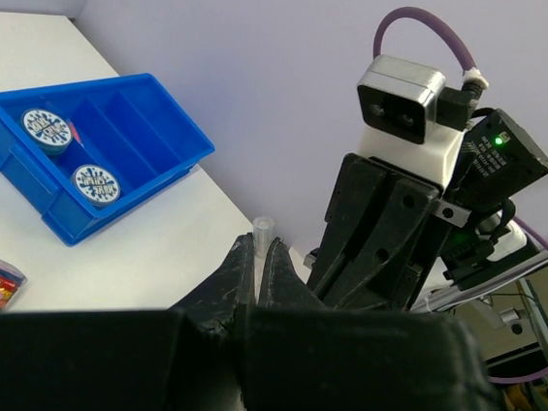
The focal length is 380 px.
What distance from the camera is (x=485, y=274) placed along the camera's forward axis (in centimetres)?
53.3

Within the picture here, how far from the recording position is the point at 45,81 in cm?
65.0

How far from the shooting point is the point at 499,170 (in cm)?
25.4

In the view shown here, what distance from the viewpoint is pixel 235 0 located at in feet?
2.40

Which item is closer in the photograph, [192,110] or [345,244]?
[345,244]

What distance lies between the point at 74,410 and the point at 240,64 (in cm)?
81.2

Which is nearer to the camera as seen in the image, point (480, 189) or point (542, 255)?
point (480, 189)

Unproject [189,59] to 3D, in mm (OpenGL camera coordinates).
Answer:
(-178, 308, -804)

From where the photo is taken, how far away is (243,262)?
116 millimetres

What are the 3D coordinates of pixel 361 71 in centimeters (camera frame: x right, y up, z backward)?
(16.7, 25.6, -72.3)

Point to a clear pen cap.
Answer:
[263, 229]

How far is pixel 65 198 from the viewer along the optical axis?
473 millimetres

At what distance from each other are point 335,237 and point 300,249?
2.295 feet

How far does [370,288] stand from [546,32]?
0.63 m

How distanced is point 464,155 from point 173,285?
47.8cm

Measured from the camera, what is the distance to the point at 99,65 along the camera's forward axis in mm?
786

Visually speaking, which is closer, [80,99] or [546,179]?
[80,99]

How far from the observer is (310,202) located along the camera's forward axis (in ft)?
2.83
